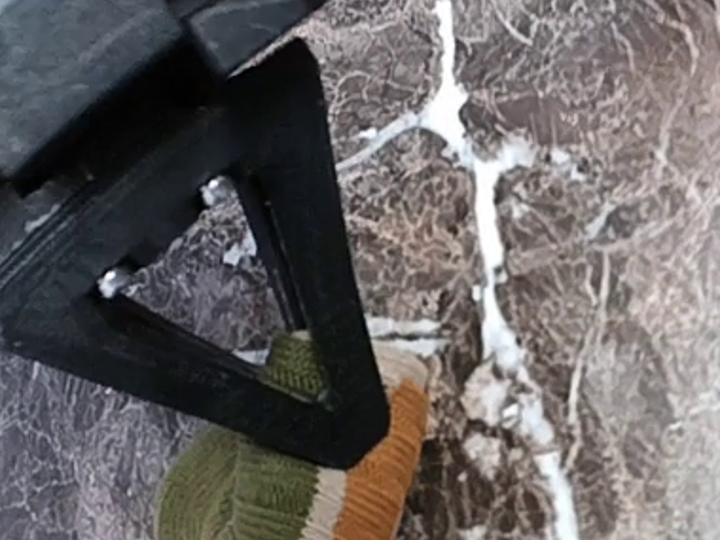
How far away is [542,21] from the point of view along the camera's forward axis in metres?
0.19

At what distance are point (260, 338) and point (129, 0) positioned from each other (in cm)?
12.5

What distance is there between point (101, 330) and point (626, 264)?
11.9cm

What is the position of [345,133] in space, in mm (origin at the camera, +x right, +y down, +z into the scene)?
(-5, -42, 197)

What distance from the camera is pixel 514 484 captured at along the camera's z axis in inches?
5.54

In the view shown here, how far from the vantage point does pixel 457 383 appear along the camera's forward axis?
15.5cm

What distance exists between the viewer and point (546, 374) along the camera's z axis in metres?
0.15

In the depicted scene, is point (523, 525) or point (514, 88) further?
point (514, 88)

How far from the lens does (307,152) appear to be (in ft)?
0.34

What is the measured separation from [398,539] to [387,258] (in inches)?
2.87

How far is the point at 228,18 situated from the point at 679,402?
12.2cm

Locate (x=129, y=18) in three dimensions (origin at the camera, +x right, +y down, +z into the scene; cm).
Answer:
(-2.6, -2.8, 6.6)

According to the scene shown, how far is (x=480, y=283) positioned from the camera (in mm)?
162

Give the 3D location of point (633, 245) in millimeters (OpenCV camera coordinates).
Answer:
(67, -7, 151)

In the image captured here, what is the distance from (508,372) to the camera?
0.15 meters

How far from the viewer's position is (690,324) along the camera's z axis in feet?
0.45

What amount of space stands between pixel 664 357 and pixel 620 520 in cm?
3.9

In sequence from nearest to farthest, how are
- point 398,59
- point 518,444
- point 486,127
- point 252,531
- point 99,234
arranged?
point 99,234, point 252,531, point 518,444, point 486,127, point 398,59

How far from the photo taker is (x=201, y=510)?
14.3cm

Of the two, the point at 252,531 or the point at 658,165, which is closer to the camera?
the point at 252,531

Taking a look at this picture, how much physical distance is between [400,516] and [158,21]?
0.401ft

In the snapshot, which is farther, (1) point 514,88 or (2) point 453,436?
(1) point 514,88

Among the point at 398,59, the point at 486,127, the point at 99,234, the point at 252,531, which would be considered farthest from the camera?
the point at 398,59
